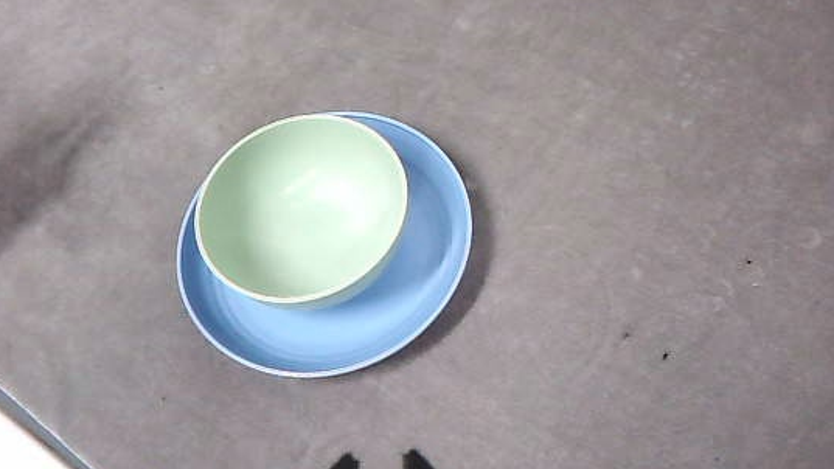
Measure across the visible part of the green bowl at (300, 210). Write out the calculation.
Physical span ≈ 13.8 cm
Opposite edges: (196, 210), (406, 210)
Span in the image = 406 - 196 = 210 px
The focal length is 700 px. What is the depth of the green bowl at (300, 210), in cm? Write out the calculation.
Depth = focal length * physical span / span in the image = 700 * 13.8 / 210 = 46.0 cm
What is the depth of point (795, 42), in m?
0.49
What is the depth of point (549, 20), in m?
0.54
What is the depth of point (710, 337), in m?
0.42
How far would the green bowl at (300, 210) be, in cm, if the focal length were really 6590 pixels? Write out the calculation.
Depth = focal length * physical span / span in the image = 6590 * 13.8 / 210 = 433.1 cm
